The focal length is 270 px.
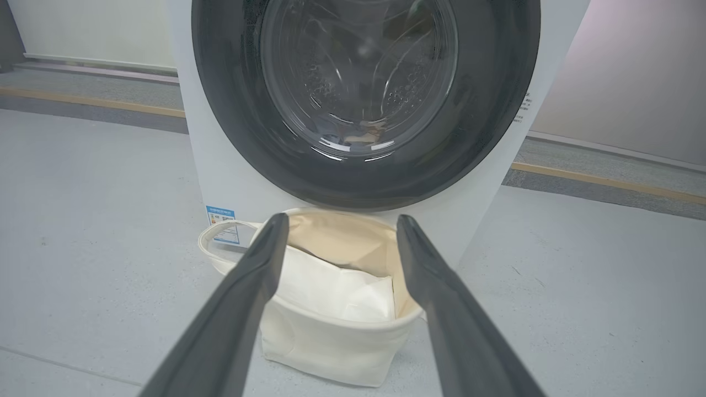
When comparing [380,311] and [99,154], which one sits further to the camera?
[99,154]

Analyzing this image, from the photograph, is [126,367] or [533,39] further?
[126,367]

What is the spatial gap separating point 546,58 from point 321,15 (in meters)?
0.334

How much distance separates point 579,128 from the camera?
1340mm

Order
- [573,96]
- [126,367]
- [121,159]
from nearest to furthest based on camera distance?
[126,367], [121,159], [573,96]

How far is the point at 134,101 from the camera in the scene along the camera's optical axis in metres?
1.207

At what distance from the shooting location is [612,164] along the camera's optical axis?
1.271 m

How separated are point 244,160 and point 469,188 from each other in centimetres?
43.4

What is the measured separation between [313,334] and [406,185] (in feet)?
0.915

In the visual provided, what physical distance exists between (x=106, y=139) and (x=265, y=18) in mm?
1174

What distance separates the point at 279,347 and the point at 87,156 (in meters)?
1.127

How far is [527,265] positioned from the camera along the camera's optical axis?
804 millimetres

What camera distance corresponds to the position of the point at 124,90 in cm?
127.4

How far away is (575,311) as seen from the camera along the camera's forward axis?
2.265ft

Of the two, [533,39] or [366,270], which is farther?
[366,270]

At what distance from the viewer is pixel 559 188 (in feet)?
3.874

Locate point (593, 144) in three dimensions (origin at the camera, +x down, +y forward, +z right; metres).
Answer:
(-0.259, 1.373, 1.264)

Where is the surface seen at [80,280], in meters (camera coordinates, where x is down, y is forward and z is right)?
(0.196, 0.582, -0.610)

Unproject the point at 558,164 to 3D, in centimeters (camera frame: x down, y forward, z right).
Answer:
(-12.8, 117.7, 91.5)

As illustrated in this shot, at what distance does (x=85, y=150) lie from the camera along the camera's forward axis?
103.9 cm

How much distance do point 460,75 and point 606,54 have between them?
130.0cm

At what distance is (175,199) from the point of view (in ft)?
2.812

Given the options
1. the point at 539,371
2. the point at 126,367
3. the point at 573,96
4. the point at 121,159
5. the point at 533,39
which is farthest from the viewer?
the point at 573,96
